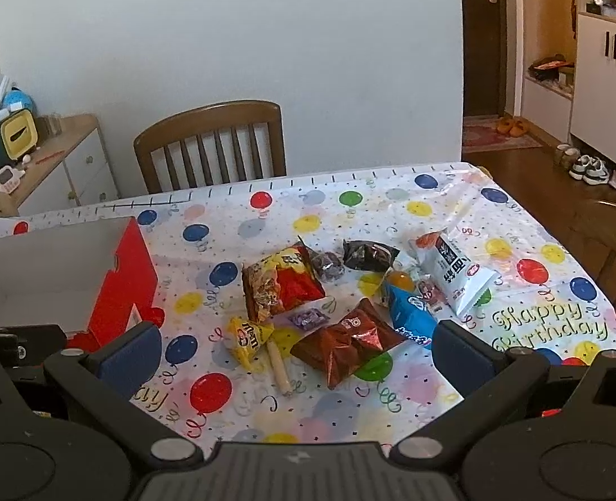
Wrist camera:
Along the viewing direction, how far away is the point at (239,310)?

About 19.9 inches

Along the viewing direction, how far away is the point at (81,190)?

About 44.8 inches

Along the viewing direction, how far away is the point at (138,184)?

About 56.2 inches

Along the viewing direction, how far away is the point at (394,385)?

About 15.4 inches

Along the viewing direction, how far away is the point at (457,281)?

About 18.2 inches

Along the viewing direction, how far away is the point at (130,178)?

About 55.6 inches

